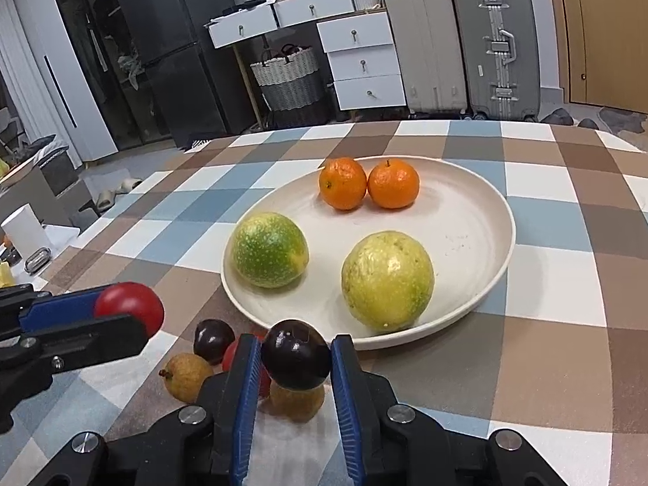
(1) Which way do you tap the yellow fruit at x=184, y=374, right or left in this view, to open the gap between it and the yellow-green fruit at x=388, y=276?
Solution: left
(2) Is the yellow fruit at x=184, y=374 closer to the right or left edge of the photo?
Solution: left
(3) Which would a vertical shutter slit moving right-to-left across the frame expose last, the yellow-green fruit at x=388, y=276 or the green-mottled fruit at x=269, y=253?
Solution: the green-mottled fruit
